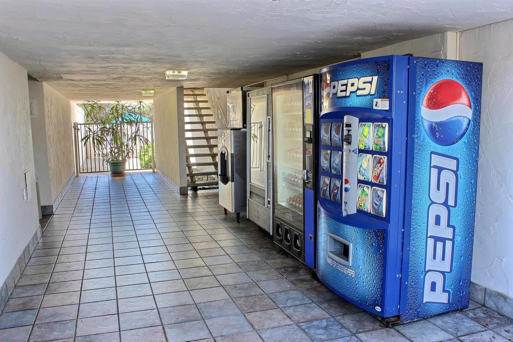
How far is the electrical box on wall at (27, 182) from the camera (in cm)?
450.8
